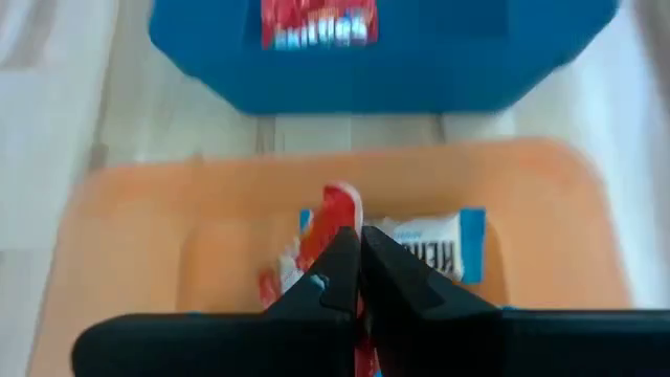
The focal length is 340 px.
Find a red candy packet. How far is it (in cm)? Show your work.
Position in the image: (304, 24)
Opposite edges: (262, 25), (377, 25)
Apparent span = 377 - 262 = 115 px
Actual span: about 7.1 cm
Depth = focal length * actual span / apparent span = 340 * 7.1 / 115 = 21.0 cm
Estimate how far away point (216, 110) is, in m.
0.209
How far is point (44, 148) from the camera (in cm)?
21.8
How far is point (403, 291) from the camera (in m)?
0.067
